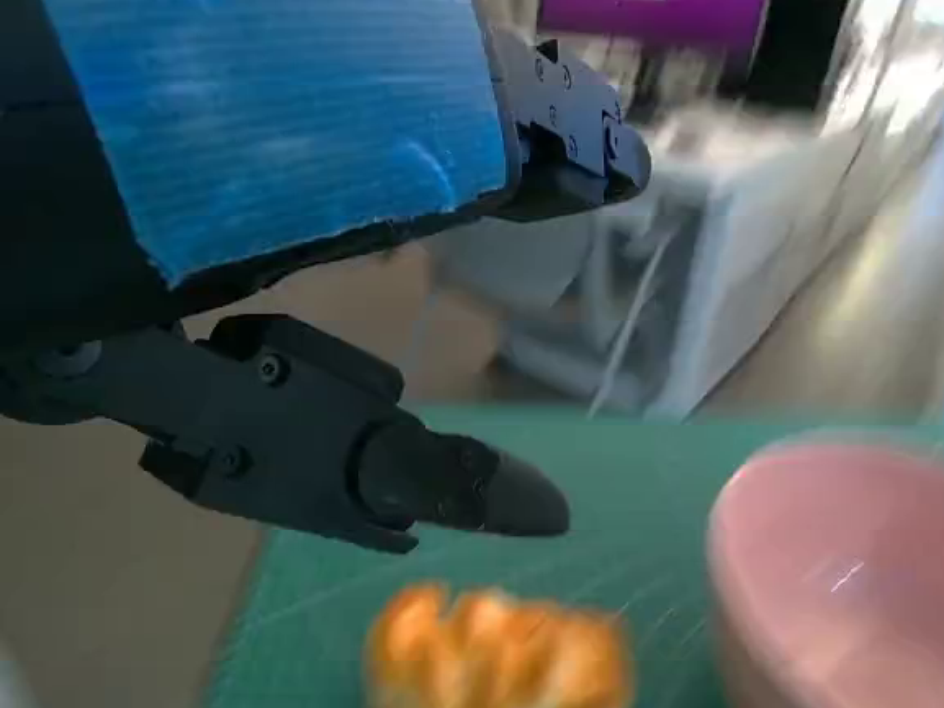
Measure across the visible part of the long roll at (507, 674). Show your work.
True span ≈ 11.0 cm
Opposite edges: (366, 660), (633, 687)
Apparent span = √((633 - 366)² + (687 - 660)²) = 268 px
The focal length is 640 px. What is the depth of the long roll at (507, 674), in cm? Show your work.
Distance from the camera = focal length × true span / apparent span = 640 × 11.0 / 268 = 26.3 cm
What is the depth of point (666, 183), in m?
1.148
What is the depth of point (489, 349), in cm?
173.1
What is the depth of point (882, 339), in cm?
184.7
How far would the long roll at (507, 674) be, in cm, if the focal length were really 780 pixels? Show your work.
Distance from the camera = focal length × true span / apparent span = 780 × 11.0 / 268 = 32.0 cm
